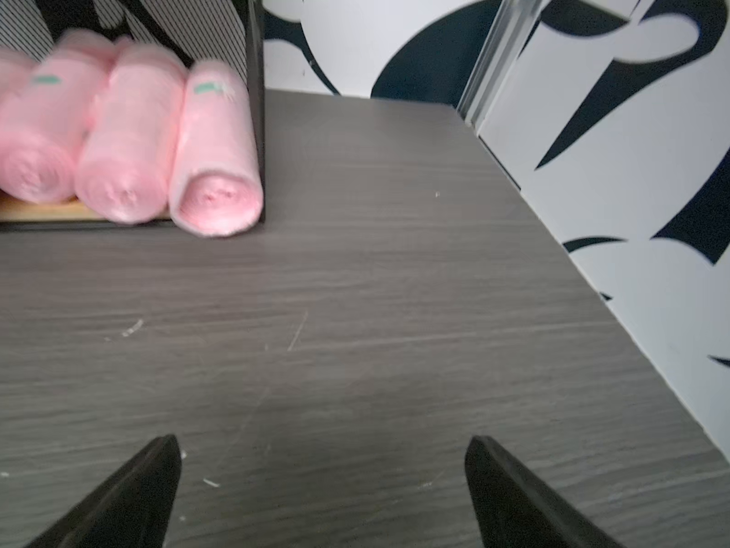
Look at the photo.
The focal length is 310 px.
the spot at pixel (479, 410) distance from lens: 17.7 cm.
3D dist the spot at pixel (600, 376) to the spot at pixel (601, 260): 17.1 cm.
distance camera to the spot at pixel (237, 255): 20.1 cm.
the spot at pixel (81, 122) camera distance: 17.3 cm.
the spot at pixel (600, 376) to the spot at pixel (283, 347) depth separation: 4.5 cm.
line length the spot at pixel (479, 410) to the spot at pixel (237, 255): 17.2 cm.
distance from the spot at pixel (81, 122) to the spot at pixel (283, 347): 18.3 cm.
